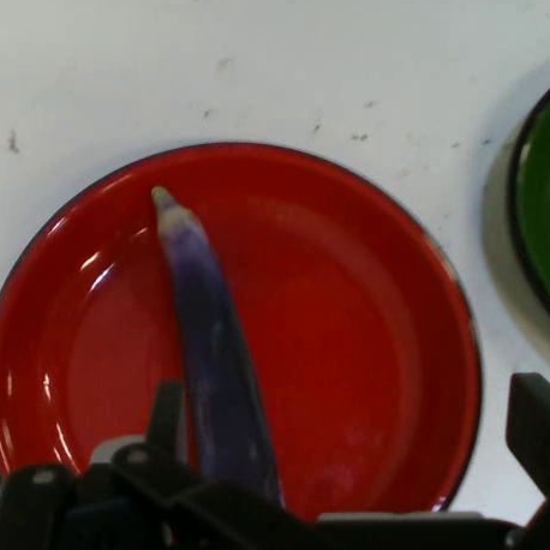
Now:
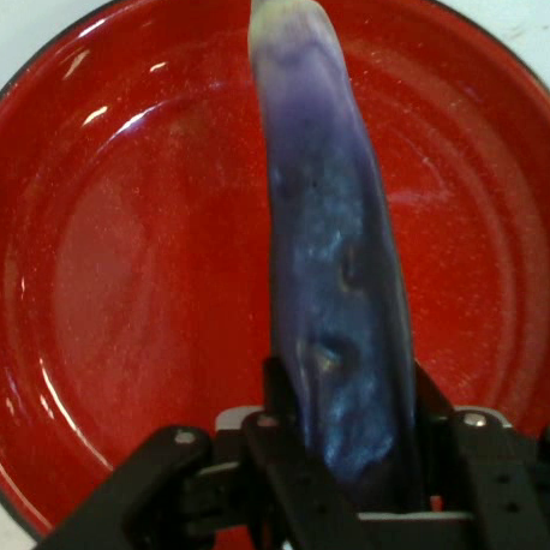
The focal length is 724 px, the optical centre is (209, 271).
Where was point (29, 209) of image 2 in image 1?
[50, 325]
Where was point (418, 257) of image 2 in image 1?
[333, 345]
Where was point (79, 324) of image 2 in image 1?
[87, 407]
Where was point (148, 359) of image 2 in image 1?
[137, 431]
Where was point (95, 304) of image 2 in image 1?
[98, 391]
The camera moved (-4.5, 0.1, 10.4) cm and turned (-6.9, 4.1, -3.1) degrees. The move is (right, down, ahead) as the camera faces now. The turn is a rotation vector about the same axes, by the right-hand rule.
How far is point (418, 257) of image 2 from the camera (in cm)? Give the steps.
In image 1: (333, 345)
Lens distortion: small
With the camera's turn undone = (333, 345) rotated by (6.9, -4.1, 3.1) degrees = (278, 262)
Shift in x = 278 − 418 = -140 px
Pixels from centre = 278 − 209 = 69 px
Depth = (focal length × move right − pixels from centre × move ahead) / shift = (724 × (-4.5) − 69 × 10.4) / (-140) = (-3258 − 717.6) / (-140) = -3975.6 / (-140) = 28.4 cm
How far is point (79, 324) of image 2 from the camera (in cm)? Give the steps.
In image 1: (87, 407)
Lens distortion: small
With the camera's turn undone = (87, 407) rotated by (6.9, -4.1, 3.1) degrees = (30, 312)
Shift in x = 30 − 79 = -49 px
Pixels from centre = 30 − 209 = -179 px
Depth = (focal length × move right − pixels from centre × move ahead) / shift = (724 × (-4.5) − (-179) × 10.4) / (-49) = (-3258 − (-1861.6)) / (-49) = -1396.4 / (-49) = 28.5 cm
